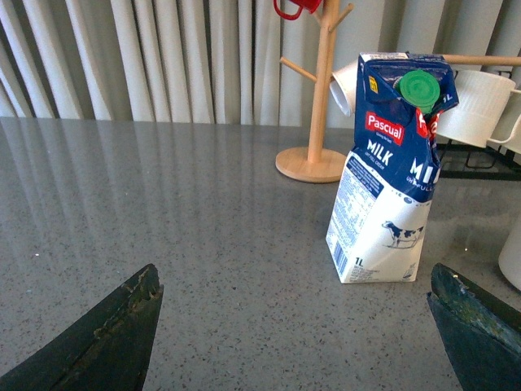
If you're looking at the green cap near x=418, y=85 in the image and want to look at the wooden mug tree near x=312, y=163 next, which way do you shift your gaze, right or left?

left

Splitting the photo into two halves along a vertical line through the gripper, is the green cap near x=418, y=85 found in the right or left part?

right

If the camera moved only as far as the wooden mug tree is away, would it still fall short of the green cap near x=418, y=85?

no

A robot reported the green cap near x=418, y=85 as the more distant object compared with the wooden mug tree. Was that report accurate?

no

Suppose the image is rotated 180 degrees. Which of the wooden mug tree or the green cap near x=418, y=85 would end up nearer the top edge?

the wooden mug tree

